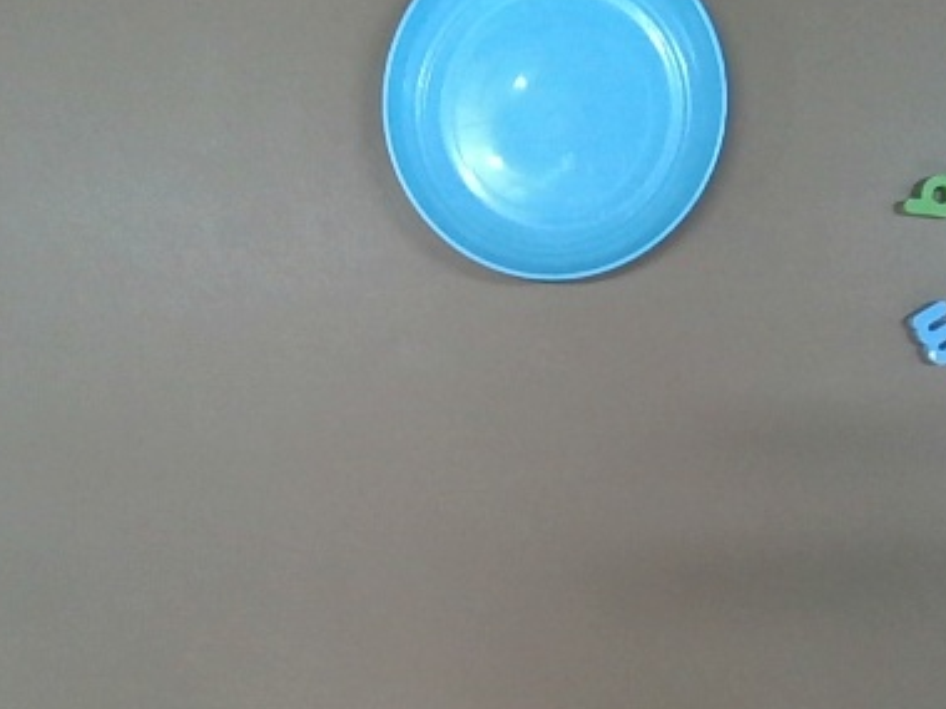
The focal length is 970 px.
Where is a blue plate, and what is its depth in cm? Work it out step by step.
Location: (558, 70)
Edges: (384, 100), (725, 100)
Apparent span = 725 − 384 = 341 px
Actual span ≈ 19.8 cm
Distance = focal length × actual span ÷ apparent span = 970 × 19.8 ÷ 341 = 56.3 cm
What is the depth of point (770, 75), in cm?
57.3
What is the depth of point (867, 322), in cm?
59.7
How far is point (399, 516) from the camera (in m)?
0.628
